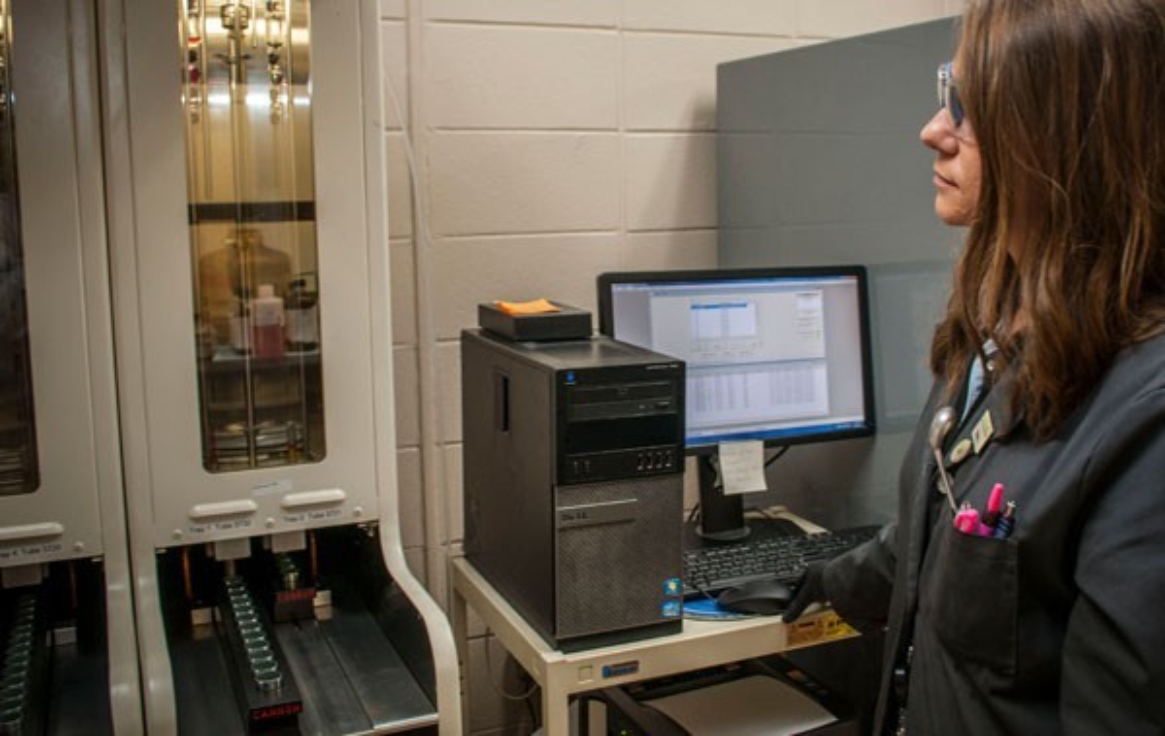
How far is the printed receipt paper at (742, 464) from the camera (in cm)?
213.1
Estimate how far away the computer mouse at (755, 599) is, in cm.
185.2
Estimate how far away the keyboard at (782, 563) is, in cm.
201.2
